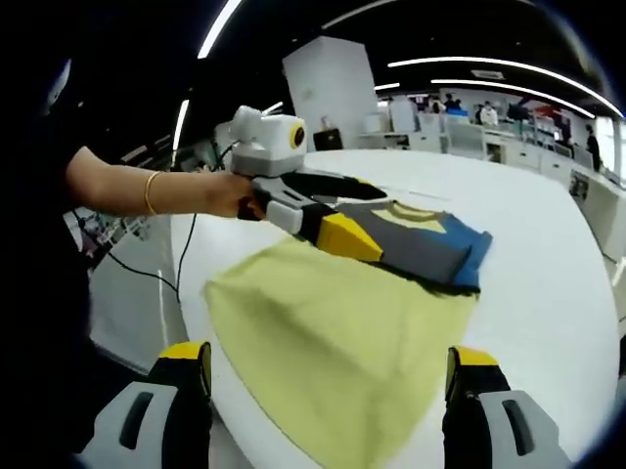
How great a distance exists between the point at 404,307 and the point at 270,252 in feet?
0.838

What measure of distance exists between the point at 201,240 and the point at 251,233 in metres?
0.194

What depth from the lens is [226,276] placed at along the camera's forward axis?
0.351 metres

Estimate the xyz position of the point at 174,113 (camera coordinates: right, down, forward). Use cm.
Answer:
(-336.7, -310.5, 294.8)

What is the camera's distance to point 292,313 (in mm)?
254

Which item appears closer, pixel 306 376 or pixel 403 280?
pixel 306 376

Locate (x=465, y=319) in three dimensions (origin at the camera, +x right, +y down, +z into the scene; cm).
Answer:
(15.7, 7.6, 18.5)

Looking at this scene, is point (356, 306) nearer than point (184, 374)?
No

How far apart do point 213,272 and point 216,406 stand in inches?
10.98

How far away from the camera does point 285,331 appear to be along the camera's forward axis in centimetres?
23.2

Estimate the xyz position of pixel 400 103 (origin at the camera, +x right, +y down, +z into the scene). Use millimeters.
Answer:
(902, -1781, 1893)

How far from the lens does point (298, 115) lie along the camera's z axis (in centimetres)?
291.5

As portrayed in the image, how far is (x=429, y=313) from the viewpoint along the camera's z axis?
0.207 m

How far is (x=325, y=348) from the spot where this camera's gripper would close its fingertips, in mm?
90

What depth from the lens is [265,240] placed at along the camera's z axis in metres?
0.436

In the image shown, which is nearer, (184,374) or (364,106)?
(184,374)

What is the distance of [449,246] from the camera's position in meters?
0.284

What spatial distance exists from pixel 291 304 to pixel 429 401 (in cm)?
20.2

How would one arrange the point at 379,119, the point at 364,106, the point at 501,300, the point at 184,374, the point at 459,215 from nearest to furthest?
1. the point at 184,374
2. the point at 501,300
3. the point at 459,215
4. the point at 379,119
5. the point at 364,106

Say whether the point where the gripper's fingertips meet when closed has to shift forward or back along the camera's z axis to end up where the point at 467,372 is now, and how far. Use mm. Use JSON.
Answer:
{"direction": "back", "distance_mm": 64}

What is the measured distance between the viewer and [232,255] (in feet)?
1.369

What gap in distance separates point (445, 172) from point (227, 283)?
2.385 ft

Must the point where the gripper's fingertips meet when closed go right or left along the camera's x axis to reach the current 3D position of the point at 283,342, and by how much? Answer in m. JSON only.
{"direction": "left", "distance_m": 0.059}

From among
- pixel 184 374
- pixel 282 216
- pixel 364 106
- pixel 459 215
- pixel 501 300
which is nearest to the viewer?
pixel 184 374

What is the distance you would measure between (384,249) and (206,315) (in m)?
0.299

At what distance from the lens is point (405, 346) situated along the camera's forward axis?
0.183m

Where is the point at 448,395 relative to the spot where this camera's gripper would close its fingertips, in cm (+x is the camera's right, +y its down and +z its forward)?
(4.7, 1.2, -6.0)
